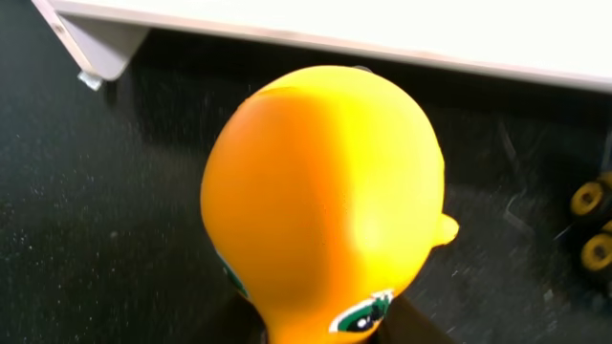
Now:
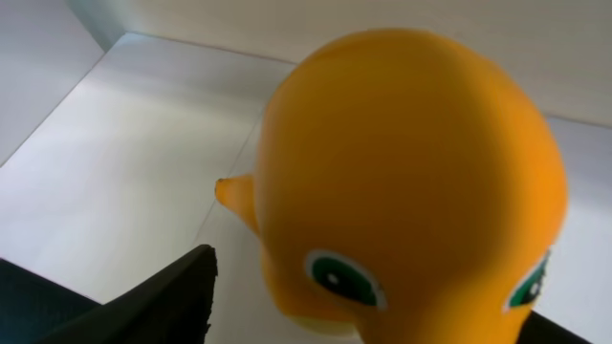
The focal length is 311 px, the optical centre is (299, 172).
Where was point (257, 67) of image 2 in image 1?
out of view
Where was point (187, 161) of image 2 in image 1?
out of view
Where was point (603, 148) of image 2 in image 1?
out of view
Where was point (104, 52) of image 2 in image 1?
out of view
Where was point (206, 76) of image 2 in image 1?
out of view
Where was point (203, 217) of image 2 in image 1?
out of view
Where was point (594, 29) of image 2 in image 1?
out of view
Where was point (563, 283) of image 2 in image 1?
out of view
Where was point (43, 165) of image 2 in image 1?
out of view
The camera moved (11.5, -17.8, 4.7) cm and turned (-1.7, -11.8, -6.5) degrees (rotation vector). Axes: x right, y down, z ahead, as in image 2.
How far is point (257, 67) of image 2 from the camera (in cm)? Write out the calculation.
Match in image 1: out of view, so can't triangulate
Depth ≈ 23.4 cm
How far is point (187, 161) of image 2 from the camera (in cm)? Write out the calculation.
Match in image 1: out of view, so can't triangulate
Depth ≈ 19.9 cm
